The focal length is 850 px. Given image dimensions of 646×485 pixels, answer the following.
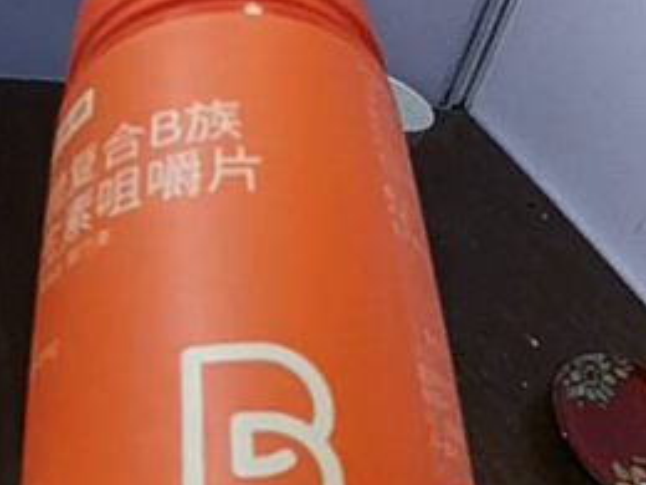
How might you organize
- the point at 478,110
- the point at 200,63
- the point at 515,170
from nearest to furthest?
the point at 200,63
the point at 515,170
the point at 478,110

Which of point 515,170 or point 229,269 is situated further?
point 515,170

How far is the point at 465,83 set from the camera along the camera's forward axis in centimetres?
102.4

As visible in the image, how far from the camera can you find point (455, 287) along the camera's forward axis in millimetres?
692

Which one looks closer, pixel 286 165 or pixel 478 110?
pixel 286 165

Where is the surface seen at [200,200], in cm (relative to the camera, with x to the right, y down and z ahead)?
(-1.3, -0.4, 8.6)

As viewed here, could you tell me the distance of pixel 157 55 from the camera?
100mm

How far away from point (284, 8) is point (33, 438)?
0.062m

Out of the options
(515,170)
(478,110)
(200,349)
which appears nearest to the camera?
(200,349)

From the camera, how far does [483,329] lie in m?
0.658

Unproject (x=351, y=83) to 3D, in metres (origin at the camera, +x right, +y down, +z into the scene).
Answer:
(0.004, -0.020, 0.103)

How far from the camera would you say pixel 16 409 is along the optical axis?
1.461 ft

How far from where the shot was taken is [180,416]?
7.2 cm

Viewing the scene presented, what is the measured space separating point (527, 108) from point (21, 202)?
595 mm

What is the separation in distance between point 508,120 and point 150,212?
0.933 metres

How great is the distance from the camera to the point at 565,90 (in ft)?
2.942

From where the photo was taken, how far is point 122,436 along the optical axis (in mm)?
72

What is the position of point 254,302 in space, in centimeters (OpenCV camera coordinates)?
(-0.6, 0.6, 7.9)

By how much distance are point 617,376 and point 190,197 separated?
2.029 feet

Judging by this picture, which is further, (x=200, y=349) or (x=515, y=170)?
(x=515, y=170)

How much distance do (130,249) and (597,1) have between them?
87.1 centimetres

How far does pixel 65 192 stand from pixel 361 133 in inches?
1.40

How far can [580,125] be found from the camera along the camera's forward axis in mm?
883
